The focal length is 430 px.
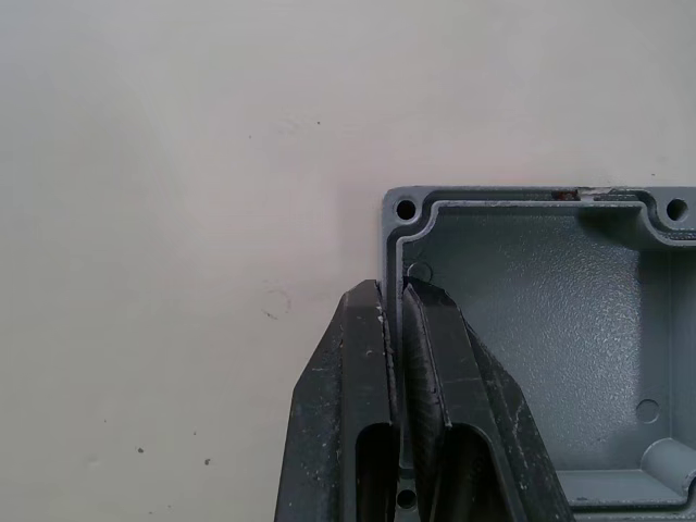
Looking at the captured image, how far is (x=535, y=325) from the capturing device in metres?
0.101

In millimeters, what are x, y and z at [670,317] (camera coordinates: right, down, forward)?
(77, 14, 101)

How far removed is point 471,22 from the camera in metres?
0.110

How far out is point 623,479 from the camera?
97mm

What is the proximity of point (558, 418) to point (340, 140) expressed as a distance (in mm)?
85

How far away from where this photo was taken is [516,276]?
10.1cm

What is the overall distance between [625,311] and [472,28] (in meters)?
0.080

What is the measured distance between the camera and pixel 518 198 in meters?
0.088

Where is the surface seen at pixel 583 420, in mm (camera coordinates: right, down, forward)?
(55, 38, 100)

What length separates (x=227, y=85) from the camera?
0.107 m

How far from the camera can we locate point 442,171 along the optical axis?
0.108 m

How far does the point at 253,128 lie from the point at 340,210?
0.030 metres

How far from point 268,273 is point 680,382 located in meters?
0.102

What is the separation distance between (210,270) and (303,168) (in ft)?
0.114

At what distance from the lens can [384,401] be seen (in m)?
0.061

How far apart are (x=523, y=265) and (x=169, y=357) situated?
8.9 cm

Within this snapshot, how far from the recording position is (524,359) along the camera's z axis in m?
0.101

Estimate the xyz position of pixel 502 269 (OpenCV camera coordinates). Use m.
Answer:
(0.036, 0.002, 0.101)
